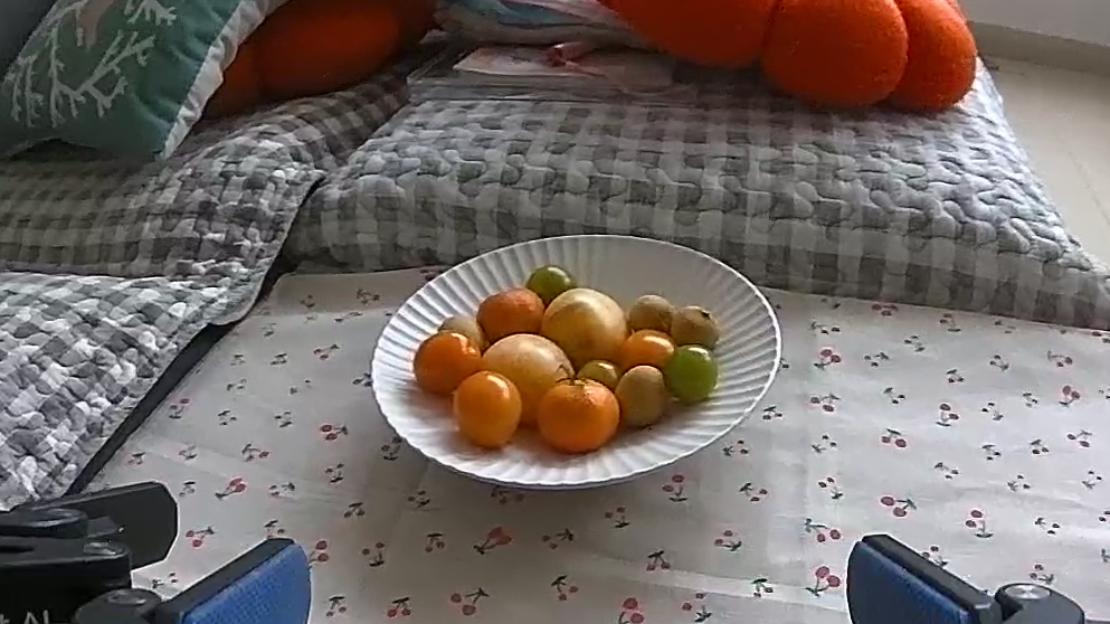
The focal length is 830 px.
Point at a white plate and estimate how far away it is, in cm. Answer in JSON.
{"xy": [625, 270], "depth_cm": 49.5}
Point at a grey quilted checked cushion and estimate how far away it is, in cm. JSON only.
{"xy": [898, 208], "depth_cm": 50.0}
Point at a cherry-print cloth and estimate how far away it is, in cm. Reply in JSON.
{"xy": [669, 617], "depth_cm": 33.5}
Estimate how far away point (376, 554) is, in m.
0.373
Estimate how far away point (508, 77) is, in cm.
66.6
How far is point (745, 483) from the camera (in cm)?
39.3
